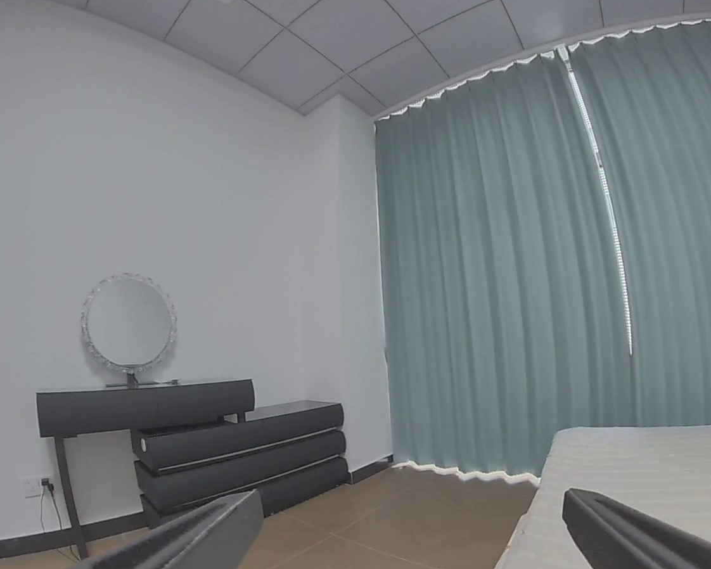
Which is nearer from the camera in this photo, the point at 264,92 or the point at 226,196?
the point at 226,196

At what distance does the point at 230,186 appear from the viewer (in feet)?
7.138

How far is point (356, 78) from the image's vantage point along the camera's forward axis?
2393 mm

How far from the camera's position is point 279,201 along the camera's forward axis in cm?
245.8

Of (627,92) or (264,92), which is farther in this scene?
(264,92)

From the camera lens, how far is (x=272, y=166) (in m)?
2.469

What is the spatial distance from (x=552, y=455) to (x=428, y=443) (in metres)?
1.294

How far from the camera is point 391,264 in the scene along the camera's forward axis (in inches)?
99.83

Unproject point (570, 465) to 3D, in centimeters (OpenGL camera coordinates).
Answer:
(69.0, -57.8, -82.2)

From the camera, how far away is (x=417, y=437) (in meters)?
2.173

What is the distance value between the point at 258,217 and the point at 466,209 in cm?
143.5

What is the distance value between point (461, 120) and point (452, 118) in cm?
8.8

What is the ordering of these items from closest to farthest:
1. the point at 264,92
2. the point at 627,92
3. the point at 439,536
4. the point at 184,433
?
the point at 439,536 → the point at 184,433 → the point at 627,92 → the point at 264,92

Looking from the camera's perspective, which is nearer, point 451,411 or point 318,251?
point 451,411

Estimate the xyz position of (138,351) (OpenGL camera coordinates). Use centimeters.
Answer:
(-112.5, -30.4, -154.1)

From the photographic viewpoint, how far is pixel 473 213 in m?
2.145

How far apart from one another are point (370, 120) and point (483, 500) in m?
3.043

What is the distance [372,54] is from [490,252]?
1633 millimetres

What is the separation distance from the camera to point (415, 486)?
1795mm

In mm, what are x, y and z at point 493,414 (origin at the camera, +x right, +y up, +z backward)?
(860, -813, -1845)

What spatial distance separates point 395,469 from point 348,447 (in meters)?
0.465

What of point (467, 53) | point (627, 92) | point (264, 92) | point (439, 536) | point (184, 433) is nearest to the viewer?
point (439, 536)

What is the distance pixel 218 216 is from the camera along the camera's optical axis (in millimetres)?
2086
